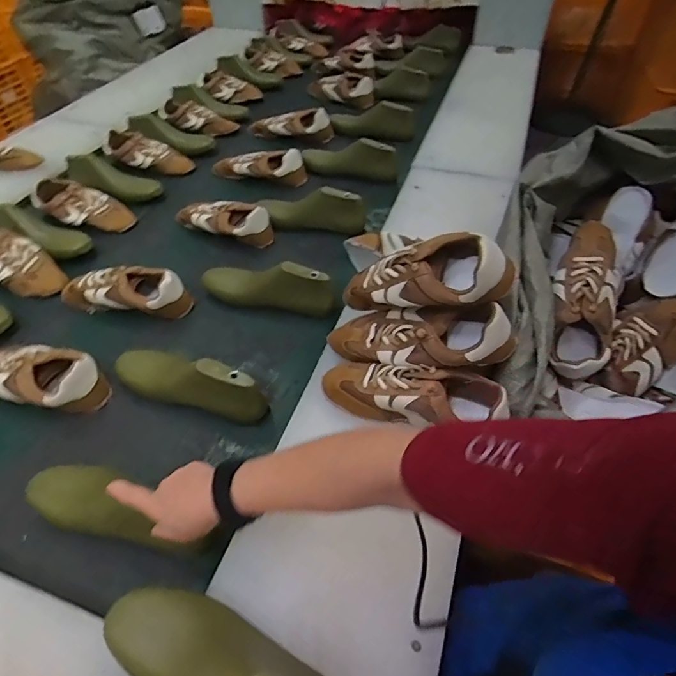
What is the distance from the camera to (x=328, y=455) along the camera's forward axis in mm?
372

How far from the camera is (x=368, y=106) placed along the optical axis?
144.3 centimetres

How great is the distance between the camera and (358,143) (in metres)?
1.072

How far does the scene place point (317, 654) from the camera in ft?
1.465

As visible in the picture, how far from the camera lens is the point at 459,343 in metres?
0.626

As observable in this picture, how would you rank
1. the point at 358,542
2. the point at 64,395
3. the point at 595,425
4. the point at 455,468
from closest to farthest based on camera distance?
the point at 595,425, the point at 455,468, the point at 358,542, the point at 64,395

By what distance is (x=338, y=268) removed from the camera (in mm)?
1004

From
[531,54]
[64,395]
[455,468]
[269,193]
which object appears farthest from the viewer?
[531,54]

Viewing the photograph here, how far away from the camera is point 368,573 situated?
473 mm

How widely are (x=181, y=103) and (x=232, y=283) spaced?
33.51 inches

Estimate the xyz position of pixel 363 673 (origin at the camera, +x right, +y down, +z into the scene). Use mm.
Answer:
(24, 315, 431)

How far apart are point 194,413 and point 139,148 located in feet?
2.757

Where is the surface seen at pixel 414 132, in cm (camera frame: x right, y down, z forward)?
(21.9, -58.4, 130.3)

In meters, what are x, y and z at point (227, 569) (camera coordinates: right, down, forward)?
(-0.118, 0.248, 0.491)

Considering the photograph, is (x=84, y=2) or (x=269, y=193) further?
(x=84, y=2)

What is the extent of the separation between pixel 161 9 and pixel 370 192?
1.277 meters

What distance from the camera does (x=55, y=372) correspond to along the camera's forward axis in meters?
0.685

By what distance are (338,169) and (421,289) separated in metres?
0.690

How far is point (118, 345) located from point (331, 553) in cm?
52.8

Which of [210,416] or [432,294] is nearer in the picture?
[432,294]

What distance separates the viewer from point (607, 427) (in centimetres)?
26.0

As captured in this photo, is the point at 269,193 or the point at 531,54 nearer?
the point at 269,193

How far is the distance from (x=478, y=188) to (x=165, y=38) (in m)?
1.454
